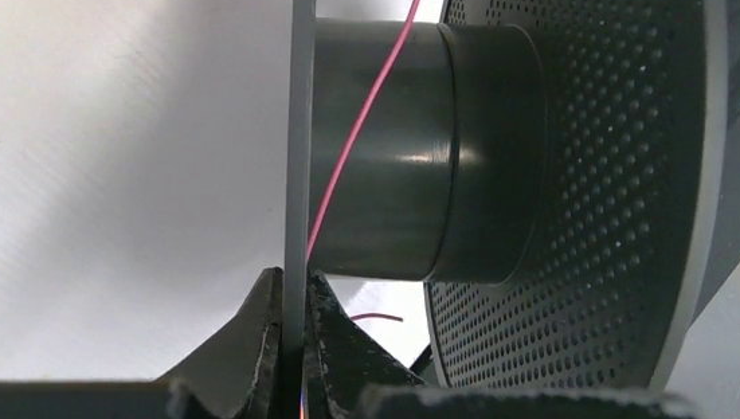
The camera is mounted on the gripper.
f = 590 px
Operator: Okay, the spot at pixel 100,165 versus the dark hub at pixel 426,152: which one's closer to the camera?
Robot: The dark hub at pixel 426,152
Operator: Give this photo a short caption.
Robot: Dark spool with pinkish-red wire
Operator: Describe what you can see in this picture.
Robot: A dark grey spool-like object lies on its side, with a smooth cylindrical middle and a wide disc full of small holes on the right. A thin pinkish-red wire runs diagonally in front of the cylinder, and a short piece of reddish wire shows below it. Dark gripper parts are at the bottom, and the surface behind is pale grey.
Operator: Give me the range from the camera to the spot at pixel 151,30.
Robot: 254 millimeters
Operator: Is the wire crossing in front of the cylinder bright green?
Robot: No, the wire crossing in front of the cylinder is pinkish-red.
